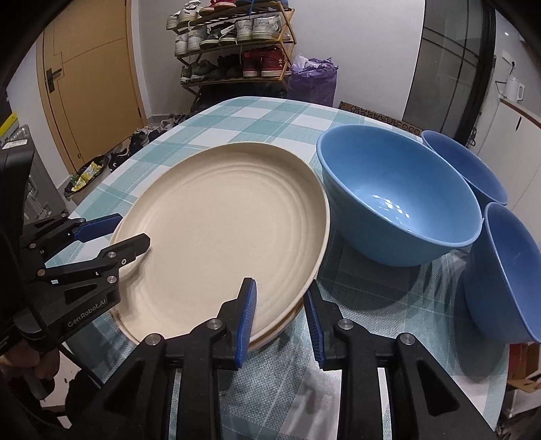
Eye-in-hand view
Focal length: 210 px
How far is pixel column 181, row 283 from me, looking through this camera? 15 cm
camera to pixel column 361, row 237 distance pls 14 cm
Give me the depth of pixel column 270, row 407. 11 cm
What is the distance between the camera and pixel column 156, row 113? 152 cm
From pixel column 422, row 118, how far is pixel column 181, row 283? 198 cm
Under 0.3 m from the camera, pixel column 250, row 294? yes
